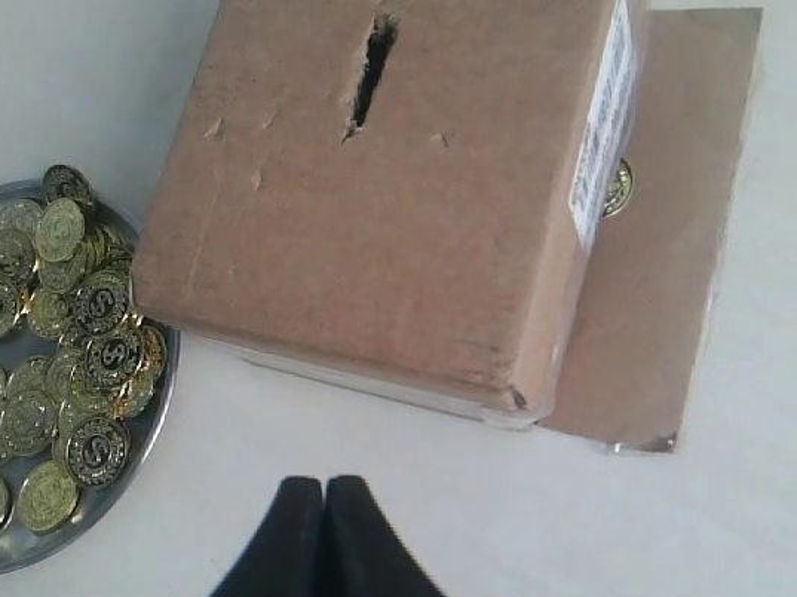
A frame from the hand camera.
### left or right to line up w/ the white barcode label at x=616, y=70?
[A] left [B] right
B

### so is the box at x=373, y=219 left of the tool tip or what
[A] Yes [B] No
B

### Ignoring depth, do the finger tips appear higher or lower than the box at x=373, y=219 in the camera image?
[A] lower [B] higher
A

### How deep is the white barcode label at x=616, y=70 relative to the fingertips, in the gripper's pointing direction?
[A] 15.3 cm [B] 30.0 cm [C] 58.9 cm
A

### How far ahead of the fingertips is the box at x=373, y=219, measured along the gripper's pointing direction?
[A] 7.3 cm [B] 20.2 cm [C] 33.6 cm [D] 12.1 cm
D

